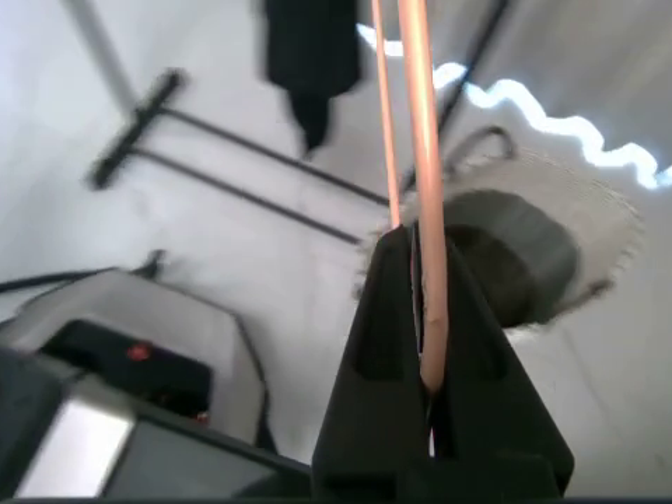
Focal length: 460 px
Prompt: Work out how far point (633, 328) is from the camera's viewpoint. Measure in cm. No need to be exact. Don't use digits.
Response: one hundred eighteen centimetres

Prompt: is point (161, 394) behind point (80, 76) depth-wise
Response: no

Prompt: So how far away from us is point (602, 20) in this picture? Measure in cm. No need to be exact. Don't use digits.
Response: one hundred seven centimetres

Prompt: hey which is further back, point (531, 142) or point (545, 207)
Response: point (531, 142)

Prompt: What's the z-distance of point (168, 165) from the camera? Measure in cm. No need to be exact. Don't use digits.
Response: one hundred twenty-three centimetres

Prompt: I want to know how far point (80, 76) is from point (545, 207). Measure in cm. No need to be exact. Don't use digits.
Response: one hundred twenty-six centimetres

